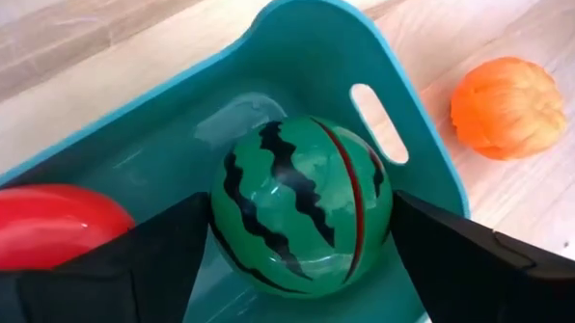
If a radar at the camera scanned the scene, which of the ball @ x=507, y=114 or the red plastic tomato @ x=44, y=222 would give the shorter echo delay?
the red plastic tomato
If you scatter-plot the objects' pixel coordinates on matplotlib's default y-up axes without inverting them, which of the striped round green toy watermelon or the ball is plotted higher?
the striped round green toy watermelon
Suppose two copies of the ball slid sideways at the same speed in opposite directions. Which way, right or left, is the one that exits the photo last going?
left
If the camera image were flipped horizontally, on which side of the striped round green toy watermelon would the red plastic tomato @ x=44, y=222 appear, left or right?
right
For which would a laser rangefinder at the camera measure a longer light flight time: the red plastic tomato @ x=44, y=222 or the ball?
the ball
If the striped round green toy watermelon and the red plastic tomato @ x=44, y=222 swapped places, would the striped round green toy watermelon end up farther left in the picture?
yes
